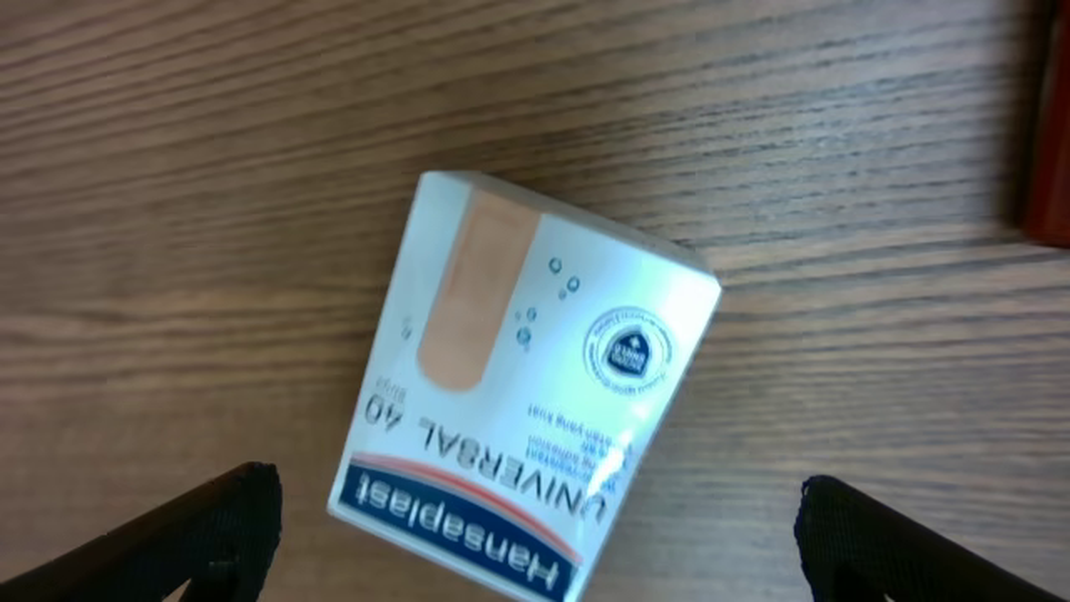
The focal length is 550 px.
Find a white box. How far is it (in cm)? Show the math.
Location: (547, 310)
Opposite edges: (375, 339), (647, 441)
Size in the image = sqrt((647 - 375)**2 + (441 - 339)**2) = 290 px
Physical size ~ 7.9 cm
Distance = focal length * physical size / size in the image = 550 * 7.9 / 290 = 15.0 cm
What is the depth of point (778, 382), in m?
0.166
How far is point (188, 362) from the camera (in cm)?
21.1
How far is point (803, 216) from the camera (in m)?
0.155
